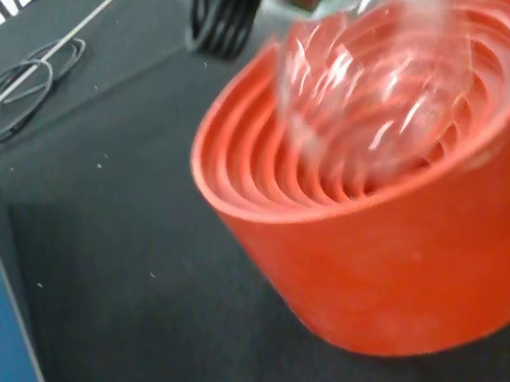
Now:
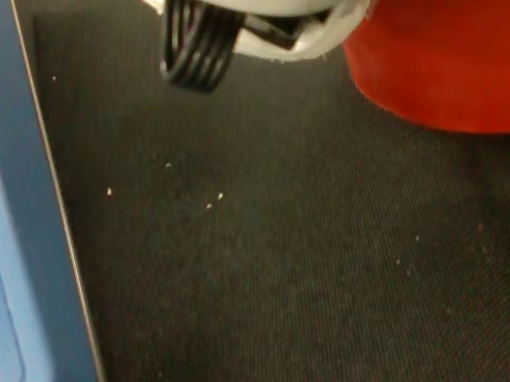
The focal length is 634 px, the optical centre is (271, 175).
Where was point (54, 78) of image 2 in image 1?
[39, 285]
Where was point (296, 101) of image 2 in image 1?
[261, 302]
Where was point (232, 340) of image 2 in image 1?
out of view
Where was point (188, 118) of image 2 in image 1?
[168, 327]
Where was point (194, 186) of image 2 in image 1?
out of view
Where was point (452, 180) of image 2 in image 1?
out of view
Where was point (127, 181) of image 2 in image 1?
out of view
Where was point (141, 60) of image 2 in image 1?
[117, 259]
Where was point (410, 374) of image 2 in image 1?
out of view
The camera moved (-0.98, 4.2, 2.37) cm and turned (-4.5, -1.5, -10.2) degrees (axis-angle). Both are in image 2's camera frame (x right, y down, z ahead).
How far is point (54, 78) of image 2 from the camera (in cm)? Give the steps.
Match in image 1: (39, 285)
Lens distortion: small
With the camera's turn undone = (39, 285) rotated by (4.5, 1.5, 10.2) degrees = (48, 193)
Disparity in y = 193 − 78 = 115 px
Pixels from centre = 193 − 175 = 18 px
Depth = (focal length × move down − pixels from centre × move ahead) ÷ disparity = (634 × 4.2 − 18 × 2.37) ÷ 115 = (2662.8 − 42.66) ÷ 115 = 2620.14 ÷ 115 = 22.8 cm
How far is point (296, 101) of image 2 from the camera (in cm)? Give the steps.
Match in image 1: (261, 302)
Lens distortion: small
With the camera's turn undone = (261, 302) rotated by (4.5, 1.5, 10.2) degrees = (260, 249)
Disparity in y = 249 − 101 = 148 px
Pixels from centre = 249 − 175 = 74 px
Depth = (focal length × move down − pixels from centre × move ahead) ÷ disparity = (634 × 4.2 − 74 × 2.37) ÷ 148 = (2662.8 − 175.38) ÷ 148 = 2487.42 ÷ 148 = 16.8 cm
